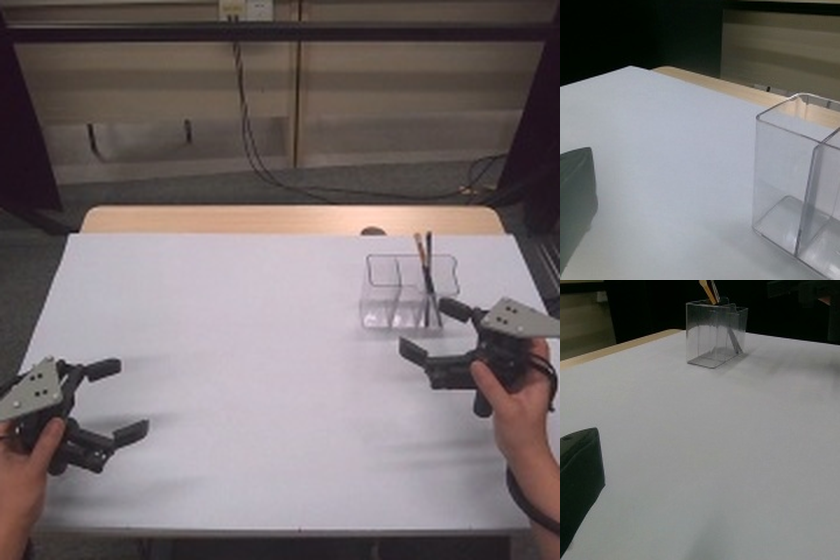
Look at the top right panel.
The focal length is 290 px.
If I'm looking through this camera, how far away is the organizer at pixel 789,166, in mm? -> Roughly 178 mm.
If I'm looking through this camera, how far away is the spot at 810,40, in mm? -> Roughly 1441 mm.
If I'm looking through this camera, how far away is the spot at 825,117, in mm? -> Roughly 209 mm.
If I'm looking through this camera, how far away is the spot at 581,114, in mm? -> Roughly 445 mm.
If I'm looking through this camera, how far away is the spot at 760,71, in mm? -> Roughly 1724 mm.
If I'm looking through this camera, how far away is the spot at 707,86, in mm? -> Roughly 588 mm.
